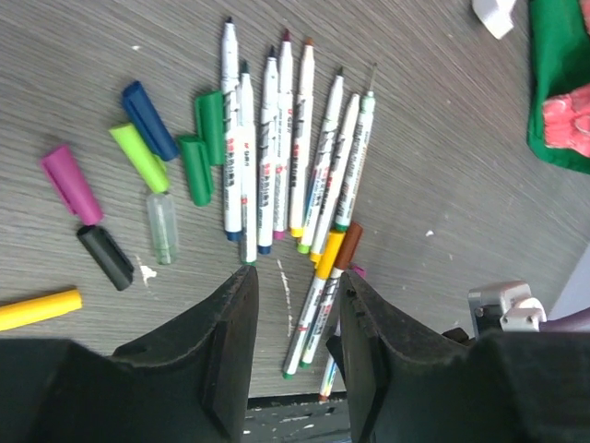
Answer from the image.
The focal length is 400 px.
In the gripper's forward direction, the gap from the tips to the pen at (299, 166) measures 122 millimeters.
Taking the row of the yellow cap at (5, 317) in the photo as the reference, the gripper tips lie above it.
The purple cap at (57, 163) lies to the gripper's left.
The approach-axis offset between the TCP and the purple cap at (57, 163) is 58 millimeters.
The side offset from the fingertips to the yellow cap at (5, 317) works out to 146 millimeters to the left.
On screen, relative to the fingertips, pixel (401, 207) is higher.
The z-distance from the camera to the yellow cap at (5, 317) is 197 millimeters.
